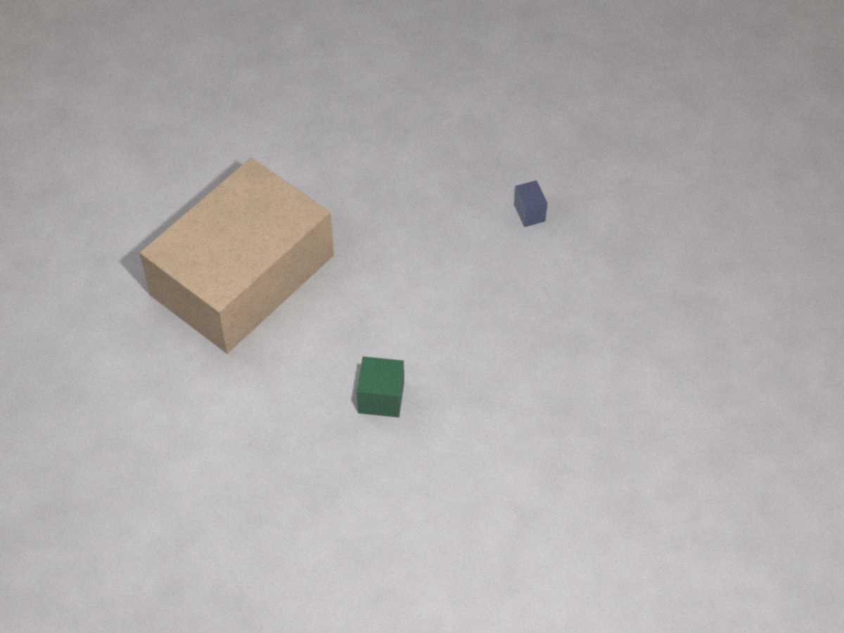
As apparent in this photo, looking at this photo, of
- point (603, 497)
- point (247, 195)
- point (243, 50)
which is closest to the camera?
point (603, 497)

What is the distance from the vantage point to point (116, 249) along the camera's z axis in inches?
81.45

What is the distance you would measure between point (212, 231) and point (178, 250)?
0.051 meters

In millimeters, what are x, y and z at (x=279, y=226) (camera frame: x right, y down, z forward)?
(-178, -113, 1972)

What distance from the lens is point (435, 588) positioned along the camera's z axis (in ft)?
5.915

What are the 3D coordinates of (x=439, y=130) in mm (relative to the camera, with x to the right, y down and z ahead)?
(25, -257, 2182)

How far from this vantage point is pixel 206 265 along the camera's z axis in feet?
6.359

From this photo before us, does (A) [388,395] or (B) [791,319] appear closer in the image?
(A) [388,395]

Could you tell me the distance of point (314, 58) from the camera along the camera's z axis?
225.7 cm

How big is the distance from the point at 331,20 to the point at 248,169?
37.9cm

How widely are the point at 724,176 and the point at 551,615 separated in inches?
27.08

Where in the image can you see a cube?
[380, 387]

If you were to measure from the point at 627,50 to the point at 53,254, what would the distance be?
85.8 centimetres

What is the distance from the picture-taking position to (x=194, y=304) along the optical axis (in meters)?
1.940

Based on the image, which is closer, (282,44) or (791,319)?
(791,319)

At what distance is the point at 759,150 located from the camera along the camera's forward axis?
7.097ft

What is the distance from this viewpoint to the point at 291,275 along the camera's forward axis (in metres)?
1.997

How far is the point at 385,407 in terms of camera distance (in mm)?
1911
